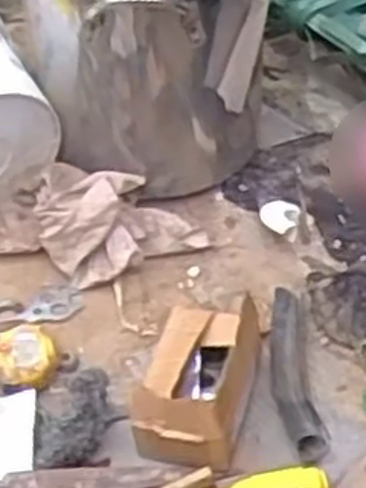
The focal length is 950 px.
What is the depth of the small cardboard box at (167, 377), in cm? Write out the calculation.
Edge pixels: (245, 294), (196, 468)
True size ≈ 15.5 cm
Size in pixels = √((245 − 196)² + (468 − 294)²) = 181 px
Distance from the camera = focal length × true size / size in pixels = 950 × 15.5 / 181 = 81.4 cm
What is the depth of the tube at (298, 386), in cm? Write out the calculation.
Edge pixels: (278, 286), (311, 464)
True size ≈ 16.5 cm
Size in pixels = √((311 − 278)² + (464 − 286)²) = 181 px
Distance from the camera = focal length × true size / size in pixels = 950 × 16.5 / 181 = 86.6 cm
